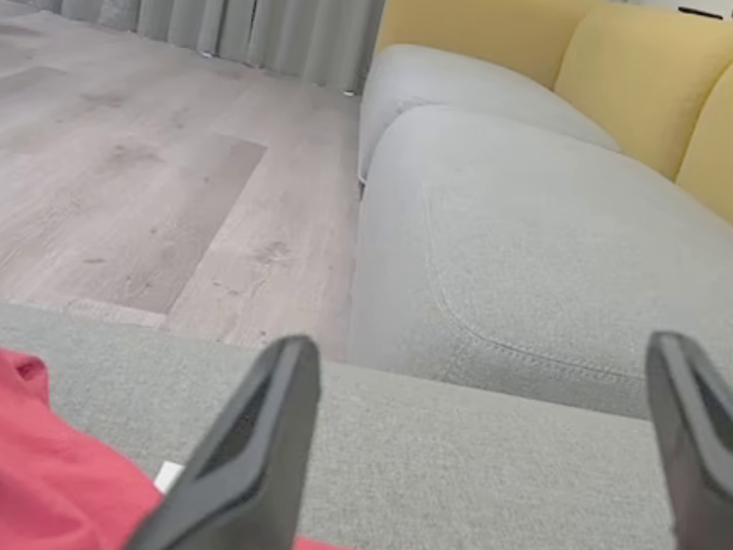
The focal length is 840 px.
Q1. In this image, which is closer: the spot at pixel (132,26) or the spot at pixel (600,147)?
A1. the spot at pixel (600,147)

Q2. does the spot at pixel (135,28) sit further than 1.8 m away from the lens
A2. yes

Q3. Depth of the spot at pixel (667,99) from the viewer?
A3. ~1.76 m

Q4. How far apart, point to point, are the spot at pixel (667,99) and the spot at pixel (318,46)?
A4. ~2.12 m

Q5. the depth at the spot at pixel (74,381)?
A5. ~0.37 m

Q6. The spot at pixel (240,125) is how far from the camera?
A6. ~2.55 m

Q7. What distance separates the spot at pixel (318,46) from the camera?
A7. ~3.61 m

